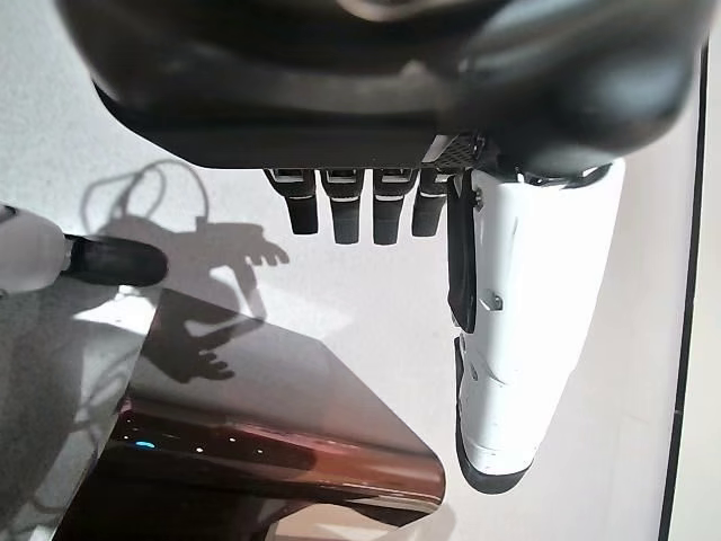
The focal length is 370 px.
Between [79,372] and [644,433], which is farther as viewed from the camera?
[644,433]

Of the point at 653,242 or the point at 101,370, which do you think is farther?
the point at 653,242

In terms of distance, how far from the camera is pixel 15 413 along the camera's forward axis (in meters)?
0.443

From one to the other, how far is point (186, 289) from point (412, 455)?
0.395m

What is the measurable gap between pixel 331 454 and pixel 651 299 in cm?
136.6

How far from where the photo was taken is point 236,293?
1.838ft

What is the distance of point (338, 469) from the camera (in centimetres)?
26.0

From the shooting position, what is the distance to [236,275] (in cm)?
56.0

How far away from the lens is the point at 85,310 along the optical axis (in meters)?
0.479

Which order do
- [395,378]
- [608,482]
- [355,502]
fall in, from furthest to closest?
[608,482] > [395,378] > [355,502]

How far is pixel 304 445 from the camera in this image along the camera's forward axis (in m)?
0.255

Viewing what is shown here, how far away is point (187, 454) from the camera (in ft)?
0.734

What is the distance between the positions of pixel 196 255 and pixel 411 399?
1.555 ft

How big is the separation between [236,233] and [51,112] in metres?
0.264

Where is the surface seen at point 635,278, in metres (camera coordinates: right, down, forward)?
(0.856, 0.044, 1.177)

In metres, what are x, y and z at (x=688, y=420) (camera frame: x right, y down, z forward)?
(1.082, 0.529, 1.233)

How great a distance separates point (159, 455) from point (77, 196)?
1.341ft

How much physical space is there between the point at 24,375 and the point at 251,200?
0.362 metres

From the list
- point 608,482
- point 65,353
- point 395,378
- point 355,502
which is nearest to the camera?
point 355,502

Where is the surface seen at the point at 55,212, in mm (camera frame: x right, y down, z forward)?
(-397, -67, 460)

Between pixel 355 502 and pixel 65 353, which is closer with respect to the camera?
pixel 355 502

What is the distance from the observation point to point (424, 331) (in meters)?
0.736

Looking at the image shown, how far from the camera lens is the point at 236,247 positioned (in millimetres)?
561
